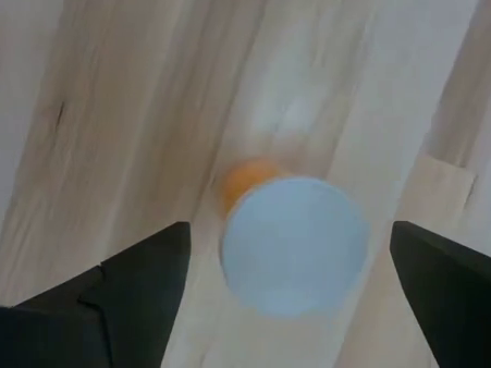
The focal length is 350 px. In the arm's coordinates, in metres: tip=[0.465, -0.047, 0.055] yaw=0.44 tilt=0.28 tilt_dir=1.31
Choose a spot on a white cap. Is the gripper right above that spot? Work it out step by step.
White cap: at (292, 243)
Spot straight below the gripper: (291, 234)
Gap right in the image: about 0.000 m
Gap up in the image: about -0.001 m
Image right, in the arm's axes = (cos(yaw), sin(yaw)) = (cos(0.44), sin(0.44)) = (0.905, 0.426)
Image up, in the arm's axes = (-sin(yaw), cos(yaw)) = (-0.426, 0.905)
Move = gap right * image right + gap up * image up = 0.000 * (0.905, 0.426) + (-0.001) * (-0.426, 0.905) = (0.000, -0.001) m
New position = tip + move = (0.465, -0.047) + (0.000, -0.001) = (0.465, -0.048) m
Length of the move = sqrt(0.000^2 + (-0.001)^2) = 0.001 m
Lined up (within 0.02 m)? 0.001 < 0.02, so yes
